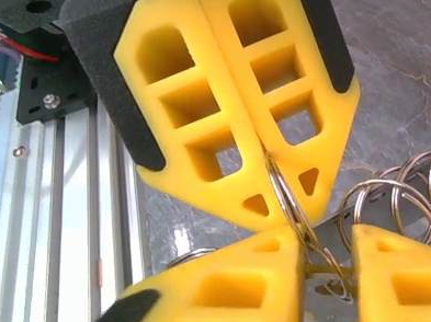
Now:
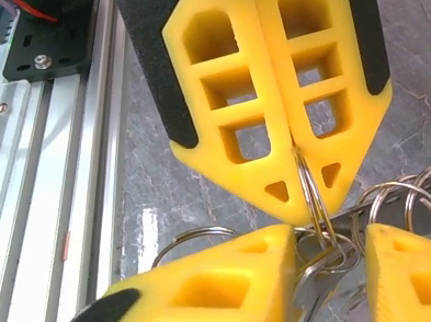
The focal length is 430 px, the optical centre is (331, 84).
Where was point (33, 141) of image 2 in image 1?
[54, 178]
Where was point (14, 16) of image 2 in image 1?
[19, 62]
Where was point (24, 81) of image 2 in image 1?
[37, 122]
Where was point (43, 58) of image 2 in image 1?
[51, 98]
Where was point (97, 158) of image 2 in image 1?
[116, 185]
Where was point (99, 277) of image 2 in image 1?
hidden
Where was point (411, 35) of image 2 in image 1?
[402, 18]
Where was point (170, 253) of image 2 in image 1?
hidden
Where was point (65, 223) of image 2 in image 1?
[95, 252]
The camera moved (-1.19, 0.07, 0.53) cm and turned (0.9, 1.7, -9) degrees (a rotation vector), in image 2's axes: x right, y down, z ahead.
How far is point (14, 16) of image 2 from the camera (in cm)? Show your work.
Same point in image 1: (19, 62)
Lens distortion: small
Without the rotation = (19, 62) rotated by (-0.9, -1.7, 9) degrees = (7, 18)
Parallax in x = 7 - 14 = -7 px, too small to triangulate
Depth ~ 42.3 cm
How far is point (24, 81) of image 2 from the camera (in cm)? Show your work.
Same point in image 1: (37, 122)
Lens distortion: small
Without the rotation = (37, 122) rotated by (-0.9, -1.7, 9) degrees = (15, 81)
Parallax in x = 15 - 24 = -9 px, too small to triangulate
Depth ~ 37.2 cm
